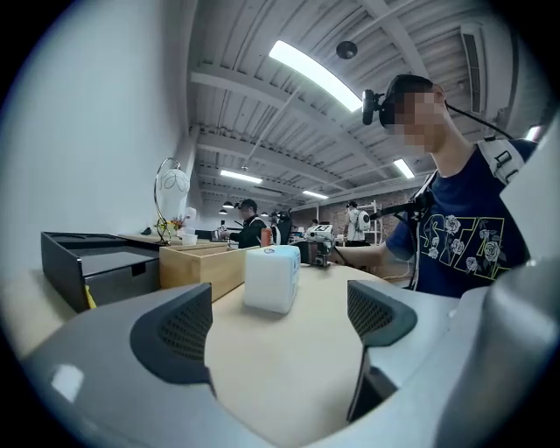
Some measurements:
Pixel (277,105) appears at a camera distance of 1.60 metres.
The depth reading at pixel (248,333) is 0.13 metres.
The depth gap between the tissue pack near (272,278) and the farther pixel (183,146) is 1.86 metres.
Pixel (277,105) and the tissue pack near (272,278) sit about 2.33 metres from each other.
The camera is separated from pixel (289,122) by 2.24 metres.
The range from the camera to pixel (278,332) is 0.14 metres.
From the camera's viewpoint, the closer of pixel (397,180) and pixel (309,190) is pixel (397,180).
